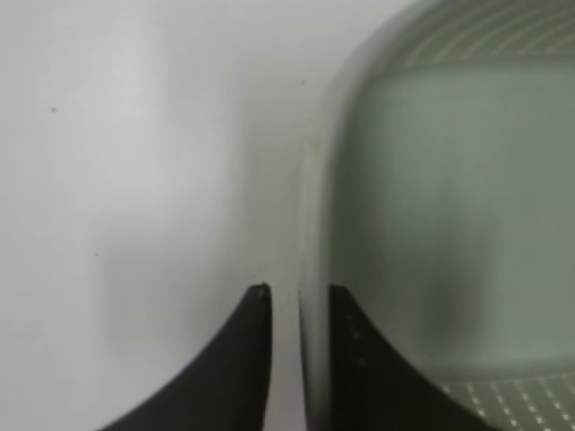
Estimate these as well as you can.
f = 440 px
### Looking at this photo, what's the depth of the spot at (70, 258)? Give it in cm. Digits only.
16.1

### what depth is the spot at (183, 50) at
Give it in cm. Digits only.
15.1

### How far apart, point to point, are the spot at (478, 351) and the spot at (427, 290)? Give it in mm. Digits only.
37

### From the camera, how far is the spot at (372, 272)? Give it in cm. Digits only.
17.9

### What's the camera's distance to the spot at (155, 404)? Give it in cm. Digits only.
6.8

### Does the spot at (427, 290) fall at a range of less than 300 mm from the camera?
Yep.

